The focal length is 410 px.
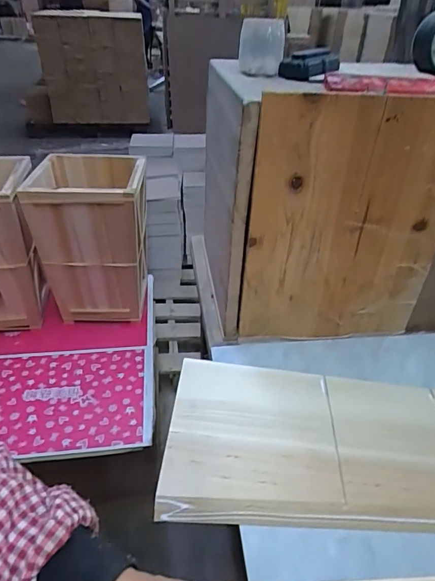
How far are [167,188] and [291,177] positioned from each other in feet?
3.83

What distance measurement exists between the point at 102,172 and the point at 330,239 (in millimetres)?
732

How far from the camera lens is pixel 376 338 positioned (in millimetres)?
672

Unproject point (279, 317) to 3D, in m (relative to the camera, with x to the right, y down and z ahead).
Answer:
(0.098, 0.043, 0.644)

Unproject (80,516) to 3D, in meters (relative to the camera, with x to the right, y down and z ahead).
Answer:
(-0.098, 0.161, 0.288)

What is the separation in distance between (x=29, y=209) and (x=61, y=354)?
355mm

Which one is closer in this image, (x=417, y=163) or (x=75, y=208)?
(x=417, y=163)

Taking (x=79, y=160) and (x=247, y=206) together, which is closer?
(x=247, y=206)

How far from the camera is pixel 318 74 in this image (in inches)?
22.90

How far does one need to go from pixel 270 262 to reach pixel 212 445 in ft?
0.85

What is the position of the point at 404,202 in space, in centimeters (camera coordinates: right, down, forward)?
(25.3, -11.9, 55.0)

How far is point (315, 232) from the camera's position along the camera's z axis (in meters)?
0.56

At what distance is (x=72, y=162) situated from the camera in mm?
1062

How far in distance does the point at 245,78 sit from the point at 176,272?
1.21 metres

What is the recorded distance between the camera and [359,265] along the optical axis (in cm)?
60.2

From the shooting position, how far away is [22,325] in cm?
105.5

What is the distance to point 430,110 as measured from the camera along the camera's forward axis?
48.2 cm

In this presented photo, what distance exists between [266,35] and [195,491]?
591 mm

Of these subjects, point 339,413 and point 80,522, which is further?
point 339,413

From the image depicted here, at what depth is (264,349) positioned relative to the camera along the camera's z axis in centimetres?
63.7

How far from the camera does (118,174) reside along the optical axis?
108.0 centimetres

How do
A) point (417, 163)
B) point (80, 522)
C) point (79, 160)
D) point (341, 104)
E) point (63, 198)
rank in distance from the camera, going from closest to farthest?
point (80, 522), point (341, 104), point (417, 163), point (63, 198), point (79, 160)

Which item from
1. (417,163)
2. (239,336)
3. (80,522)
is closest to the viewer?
(80,522)
